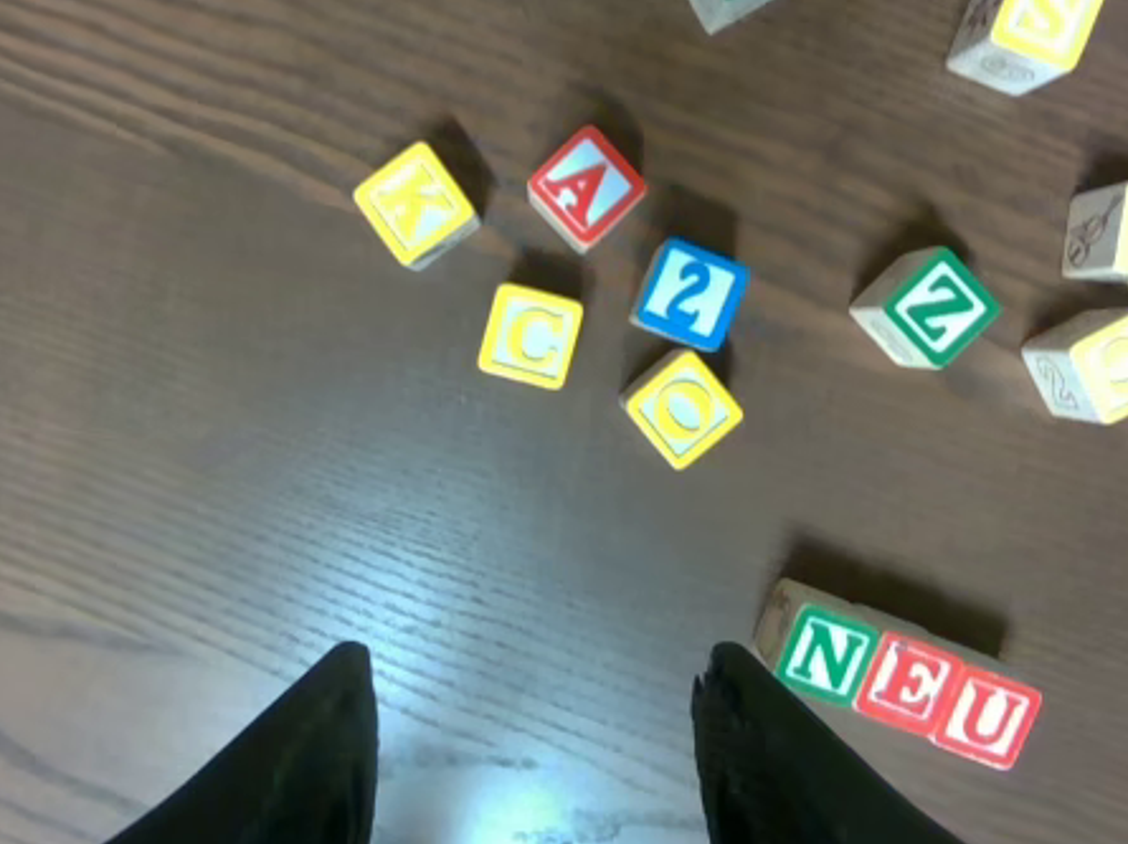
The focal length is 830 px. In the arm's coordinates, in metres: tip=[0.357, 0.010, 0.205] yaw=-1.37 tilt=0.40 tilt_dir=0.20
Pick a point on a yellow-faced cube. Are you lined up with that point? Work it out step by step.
Yellow-faced cube: at (683, 409)
Going straight down, the gripper lands at: (522, 458)
Error right in the image ~ 0.053 m
Error up in the image ~ 0.022 m
Image right, in the arm's axes = (cos(yaw), sin(yaw)) = (cos(-1.37), sin(-1.37)) = (0.199, -0.980)
Image up, in the arm's axes = (-sin(yaw), cos(yaw)) = (0.980, 0.199)
Move = error right * image right + error up * image up = 0.053 * (0.199, -0.980) + 0.022 * (0.980, 0.199) = (0.032, -0.048) m
Target = tip + move = (0.357, 0.010) + (0.032, -0.048) = (0.389, -0.038) m
Distance to move = sqrt(0.032**2 + (-0.048)**2) = 0.058 m
Lined up (within 0.02 m)? 0.058 >= 0.02, so no
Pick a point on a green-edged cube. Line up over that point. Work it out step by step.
Green-edged cube: at (830, 652)
Going straight down, the gripper lands at: (522, 458)
Error right in the image ~ 0.106 m
Error up in the image ~ -0.061 m
Image right, in the arm's axes = (cos(yaw), sin(yaw)) = (cos(-1.37), sin(-1.37)) = (0.199, -0.980)
Image up, in the arm's axes = (-sin(yaw), cos(yaw)) = (0.980, 0.199)
Move = error right * image right + error up * image up = 0.106 * (0.199, -0.980) + (-0.061) * (0.980, 0.199) = (-0.039, -0.116) m
Target = tip + move = (0.357, 0.010) + (-0.039, -0.116) = (0.318, -0.106) m
Distance to move = sqrt((-0.039)**2 + (-0.116)**2) = 0.122 m
Lined up to begin with (within 0.02 m)? 0.122 >= 0.02, so no
